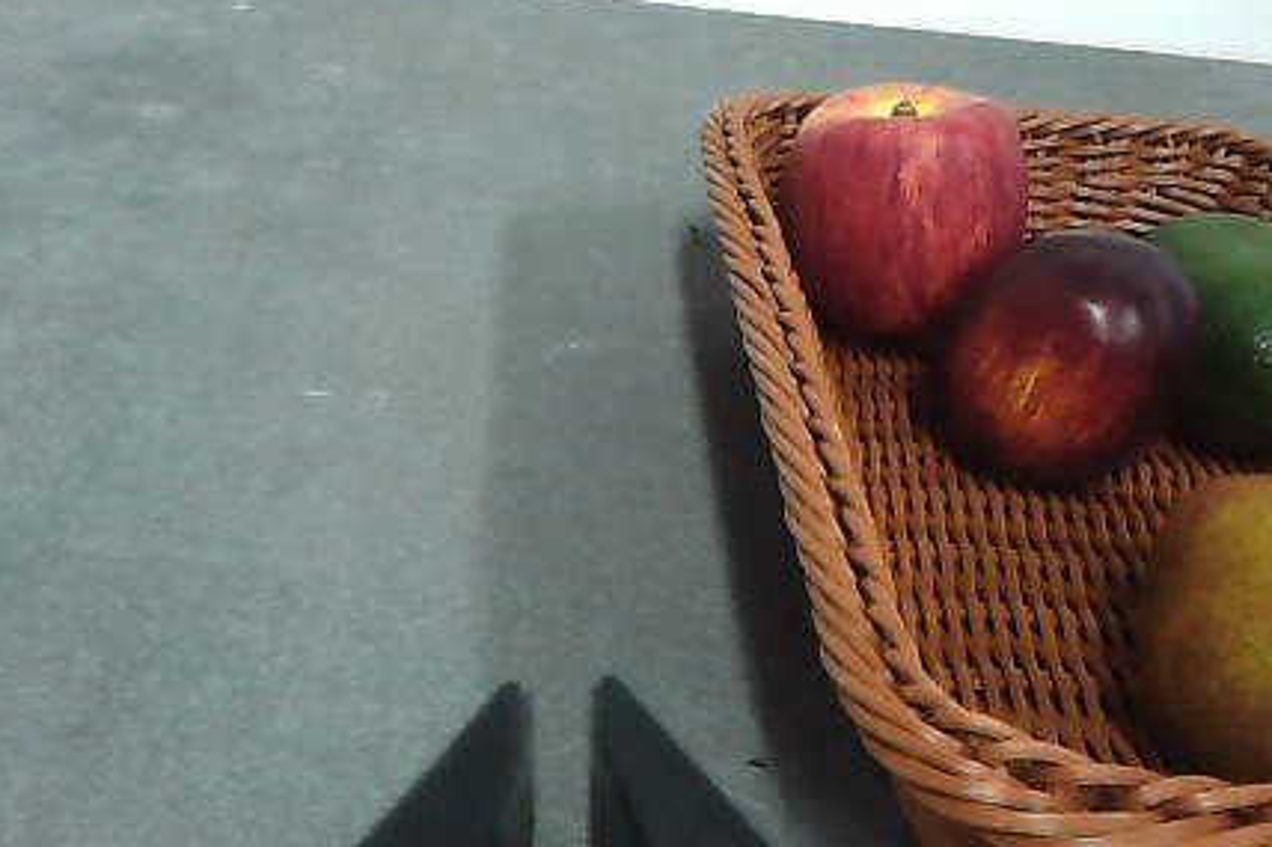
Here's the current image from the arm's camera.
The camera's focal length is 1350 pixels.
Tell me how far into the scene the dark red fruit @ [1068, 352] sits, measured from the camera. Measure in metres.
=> 0.320m
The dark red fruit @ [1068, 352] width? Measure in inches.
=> 2.7in
